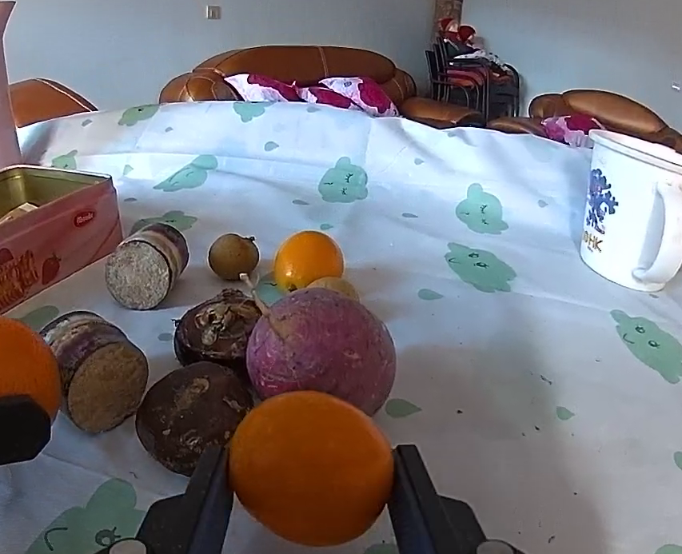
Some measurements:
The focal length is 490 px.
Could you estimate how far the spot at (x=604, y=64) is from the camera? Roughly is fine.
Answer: 3395 millimetres
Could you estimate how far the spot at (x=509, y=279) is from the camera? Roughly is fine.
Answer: 289 millimetres
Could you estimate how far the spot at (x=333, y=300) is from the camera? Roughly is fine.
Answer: 160 millimetres
